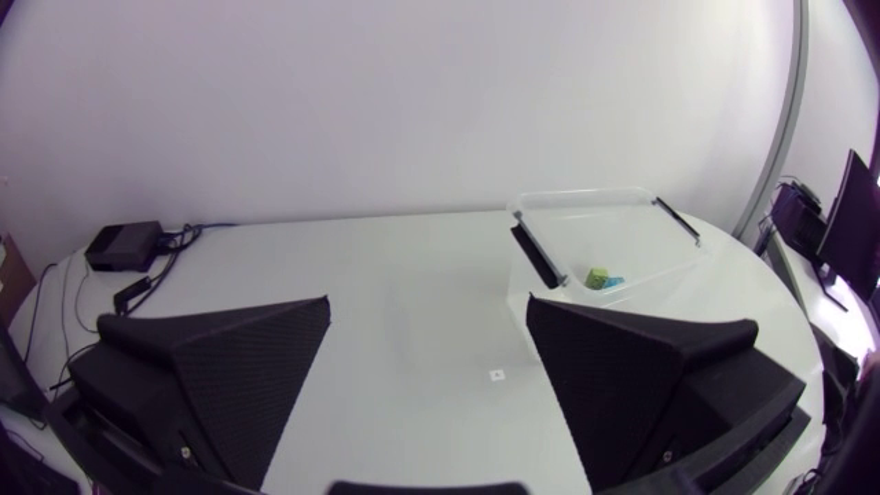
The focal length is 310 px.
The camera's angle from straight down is 49 deg.
